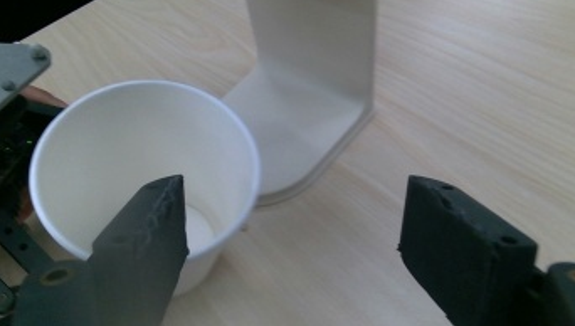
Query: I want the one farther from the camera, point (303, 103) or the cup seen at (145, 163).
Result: point (303, 103)
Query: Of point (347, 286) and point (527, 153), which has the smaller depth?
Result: point (347, 286)
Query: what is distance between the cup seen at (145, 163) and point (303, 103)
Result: 133 mm
